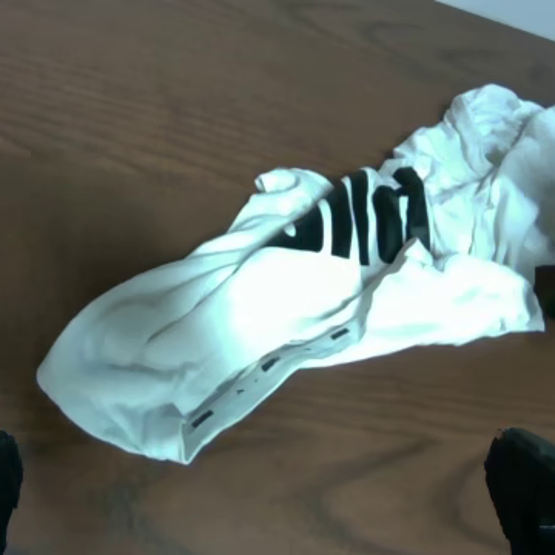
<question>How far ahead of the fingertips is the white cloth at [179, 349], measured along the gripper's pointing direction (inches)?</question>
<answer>Approx. 7 inches.</answer>
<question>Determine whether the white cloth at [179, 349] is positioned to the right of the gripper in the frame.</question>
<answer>Nope</answer>
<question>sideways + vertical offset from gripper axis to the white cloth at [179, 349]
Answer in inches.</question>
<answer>Left 2 inches; down 4 inches.</answer>
